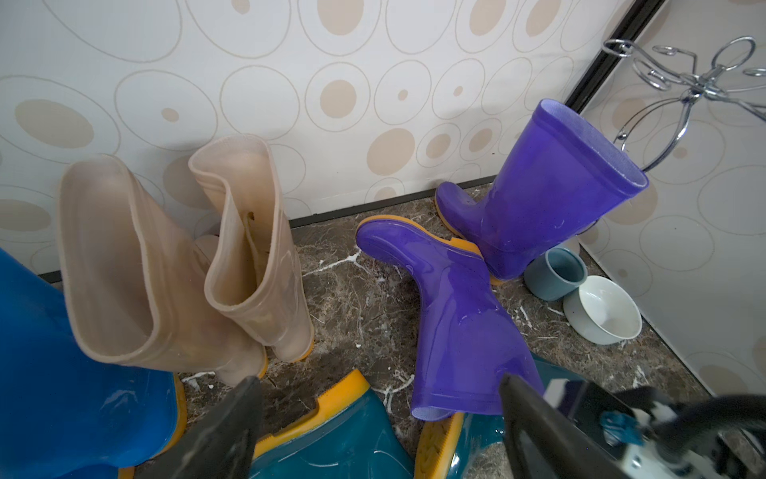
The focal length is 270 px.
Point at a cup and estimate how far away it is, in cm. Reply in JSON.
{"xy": [546, 280], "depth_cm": 47.7}
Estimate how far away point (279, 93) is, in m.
0.375
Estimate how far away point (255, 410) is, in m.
0.090
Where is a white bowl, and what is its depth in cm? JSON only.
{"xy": [612, 320], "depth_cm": 49.2}
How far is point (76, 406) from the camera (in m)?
0.196
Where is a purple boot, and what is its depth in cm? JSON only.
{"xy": [472, 346], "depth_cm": 33.4}
